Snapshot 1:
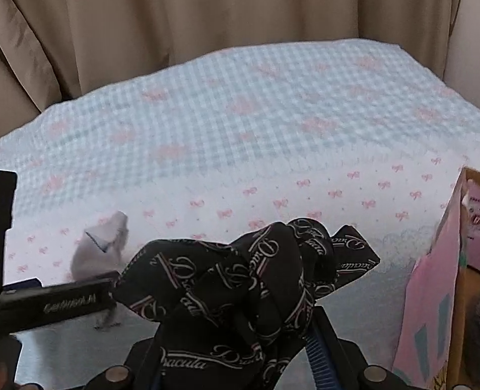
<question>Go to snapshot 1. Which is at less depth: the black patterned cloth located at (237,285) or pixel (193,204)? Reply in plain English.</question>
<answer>That would be the black patterned cloth located at (237,285).</answer>
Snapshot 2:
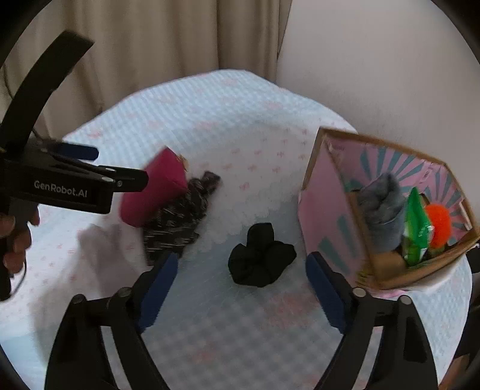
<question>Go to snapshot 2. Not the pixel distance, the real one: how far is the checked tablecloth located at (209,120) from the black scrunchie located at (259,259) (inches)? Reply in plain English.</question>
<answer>About 11.4 inches apart.</answer>
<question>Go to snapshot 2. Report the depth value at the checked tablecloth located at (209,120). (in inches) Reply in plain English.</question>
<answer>13.2 inches, roughly.</answer>
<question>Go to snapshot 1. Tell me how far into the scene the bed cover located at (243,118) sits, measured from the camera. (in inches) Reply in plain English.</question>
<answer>Depth: 16.3 inches.</answer>
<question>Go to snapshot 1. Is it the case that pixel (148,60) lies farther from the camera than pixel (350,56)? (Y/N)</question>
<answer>Y.</answer>
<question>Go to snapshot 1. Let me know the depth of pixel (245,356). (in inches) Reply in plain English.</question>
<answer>Depth: 3.3 inches.</answer>
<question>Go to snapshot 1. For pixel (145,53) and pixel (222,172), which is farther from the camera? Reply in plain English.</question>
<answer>pixel (145,53)</answer>
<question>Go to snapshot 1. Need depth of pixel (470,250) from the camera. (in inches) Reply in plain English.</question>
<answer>Pixel (470,250) sits about 7.9 inches away.</answer>
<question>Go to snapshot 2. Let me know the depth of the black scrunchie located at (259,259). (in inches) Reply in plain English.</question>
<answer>6.1 inches.</answer>
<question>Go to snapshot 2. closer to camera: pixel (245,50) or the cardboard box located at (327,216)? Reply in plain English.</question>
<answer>The cardboard box located at (327,216) sits closer.</answer>
